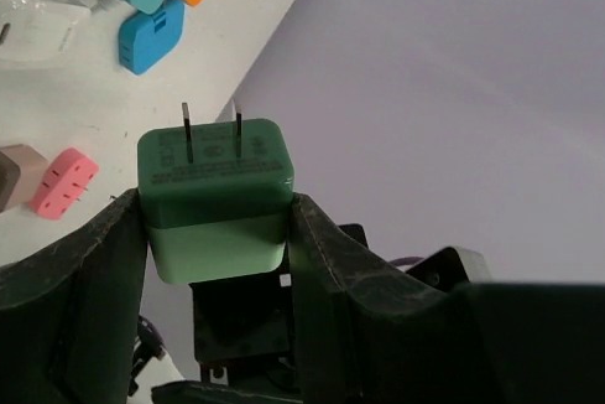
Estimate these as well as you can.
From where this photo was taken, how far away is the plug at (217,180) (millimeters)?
Somewhere near 125 mm.
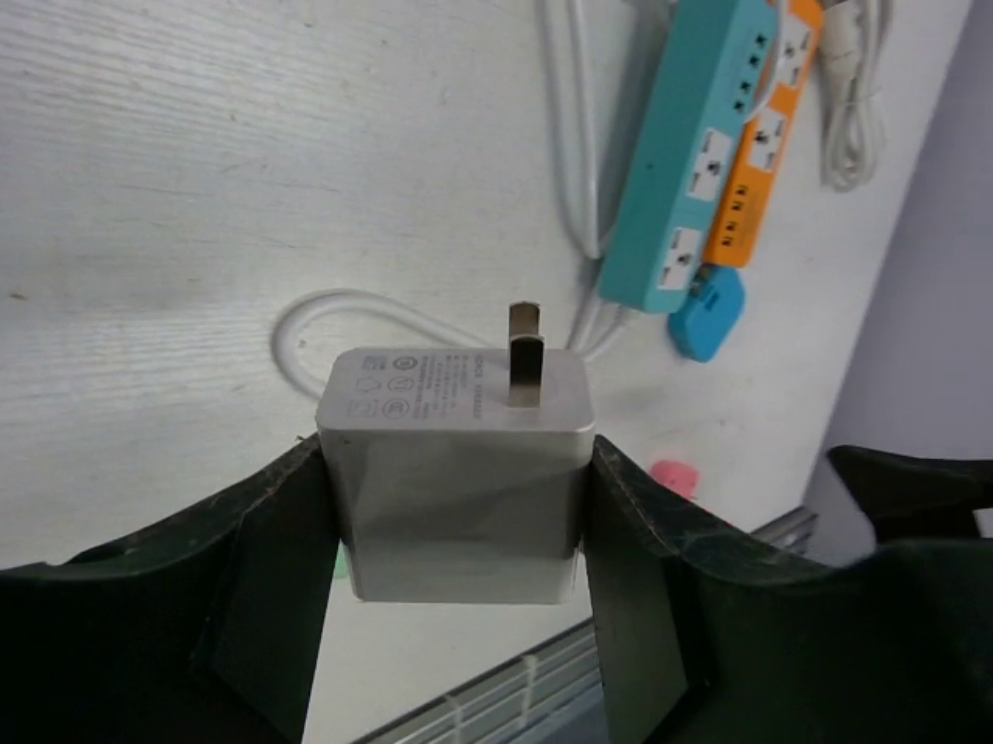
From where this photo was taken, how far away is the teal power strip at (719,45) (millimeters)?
Somewhere near 280 mm.
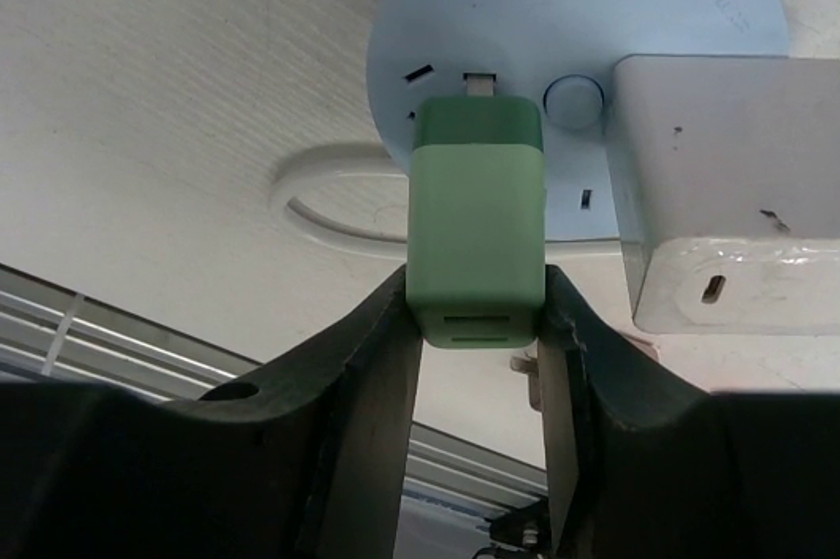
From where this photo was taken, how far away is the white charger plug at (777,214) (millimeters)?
Somewhere near 104 mm.
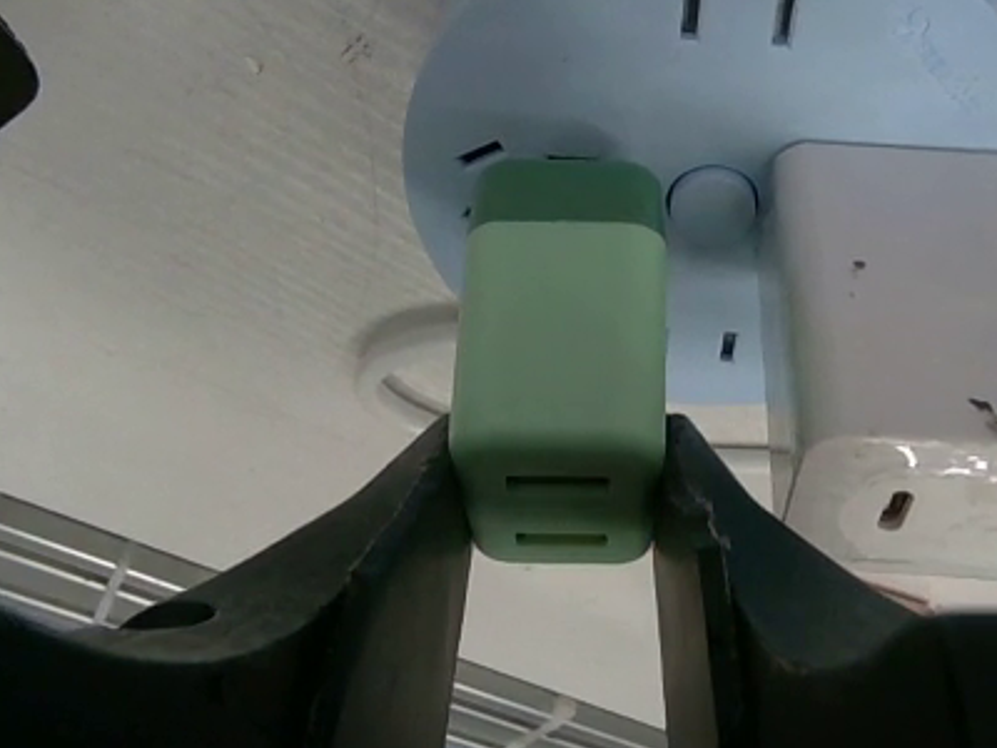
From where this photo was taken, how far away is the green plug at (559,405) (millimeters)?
Somewhere near 117 mm.
